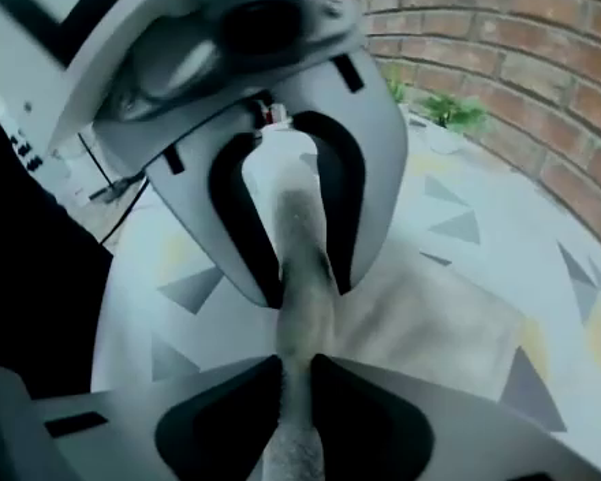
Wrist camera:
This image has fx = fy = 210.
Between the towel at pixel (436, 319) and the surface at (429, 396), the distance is 5.3 centimetres.
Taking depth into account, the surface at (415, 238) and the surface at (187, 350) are 20.9 centimetres apart.
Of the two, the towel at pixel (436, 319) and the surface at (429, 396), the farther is the towel at pixel (436, 319).
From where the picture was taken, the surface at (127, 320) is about 14.7 centimetres away.
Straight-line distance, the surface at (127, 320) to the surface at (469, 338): 27.7 centimetres.
